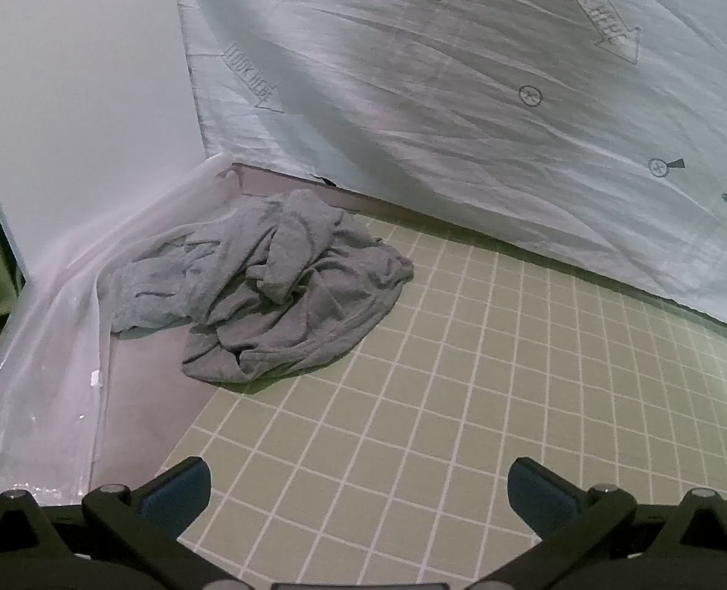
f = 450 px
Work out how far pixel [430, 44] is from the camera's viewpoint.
0.51 m.
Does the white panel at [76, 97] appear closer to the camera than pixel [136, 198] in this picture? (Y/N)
Y.
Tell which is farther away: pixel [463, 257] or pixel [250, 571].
Pixel [463, 257].
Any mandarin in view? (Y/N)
N.
